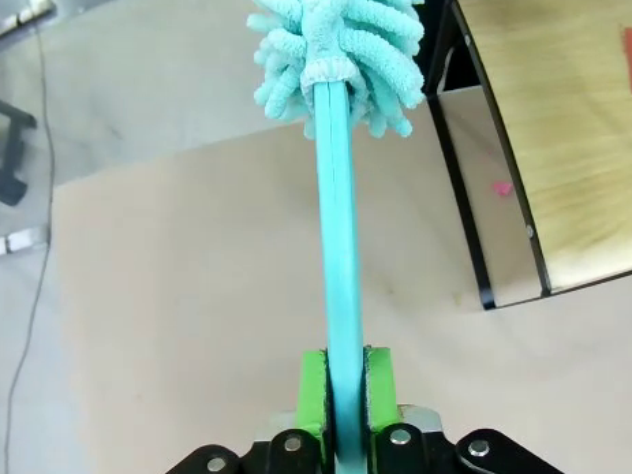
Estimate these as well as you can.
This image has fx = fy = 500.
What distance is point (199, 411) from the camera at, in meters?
around 0.415 meters
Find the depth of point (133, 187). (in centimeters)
around 46.2 centimeters
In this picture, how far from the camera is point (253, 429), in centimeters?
around 40.8 centimeters
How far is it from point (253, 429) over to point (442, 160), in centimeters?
around 29.2 centimeters
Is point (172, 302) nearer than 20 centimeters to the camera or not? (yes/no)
no
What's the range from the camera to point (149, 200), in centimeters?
around 45.7 centimeters
